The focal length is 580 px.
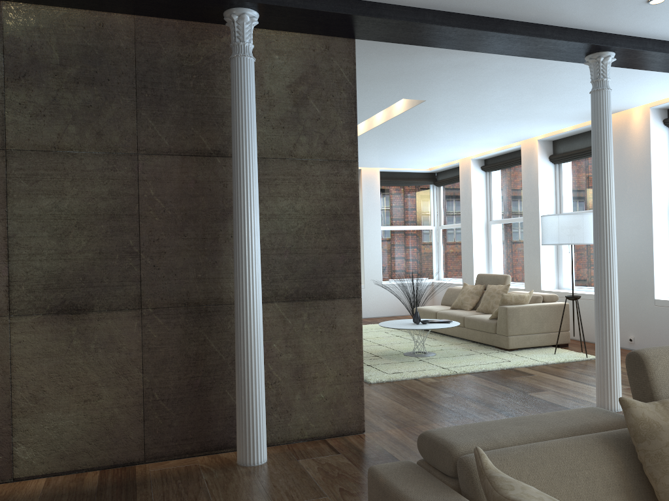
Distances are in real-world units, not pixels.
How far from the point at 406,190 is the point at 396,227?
85cm

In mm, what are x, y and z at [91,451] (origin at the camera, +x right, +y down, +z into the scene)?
(-1522, 1264, 3633)

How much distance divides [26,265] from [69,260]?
0.79 ft

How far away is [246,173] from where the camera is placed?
3.68 m

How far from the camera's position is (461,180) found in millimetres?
10996

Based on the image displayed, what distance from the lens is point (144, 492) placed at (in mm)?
3282

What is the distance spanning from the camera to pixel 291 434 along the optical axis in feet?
13.3

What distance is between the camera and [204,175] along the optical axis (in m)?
3.89

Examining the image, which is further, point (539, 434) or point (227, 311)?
point (227, 311)

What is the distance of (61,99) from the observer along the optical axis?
142 inches

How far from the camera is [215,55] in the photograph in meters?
3.92

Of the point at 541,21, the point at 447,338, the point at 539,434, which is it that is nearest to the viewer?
the point at 539,434

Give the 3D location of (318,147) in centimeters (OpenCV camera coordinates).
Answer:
(-11, -74, 416)

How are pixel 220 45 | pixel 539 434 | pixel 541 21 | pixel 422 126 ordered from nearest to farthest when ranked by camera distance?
pixel 539 434
pixel 220 45
pixel 541 21
pixel 422 126

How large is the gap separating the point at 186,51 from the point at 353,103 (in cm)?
122

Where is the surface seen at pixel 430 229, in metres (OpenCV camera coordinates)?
(2.08, -0.46, 12.48)

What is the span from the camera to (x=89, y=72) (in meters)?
3.66

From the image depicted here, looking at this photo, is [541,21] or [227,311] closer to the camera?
[227,311]

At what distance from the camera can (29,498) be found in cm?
324

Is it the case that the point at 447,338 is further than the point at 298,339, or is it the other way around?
the point at 447,338

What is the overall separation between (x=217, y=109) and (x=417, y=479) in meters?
2.86

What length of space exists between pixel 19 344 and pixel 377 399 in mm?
2965

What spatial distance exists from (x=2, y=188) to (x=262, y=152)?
1.62 metres
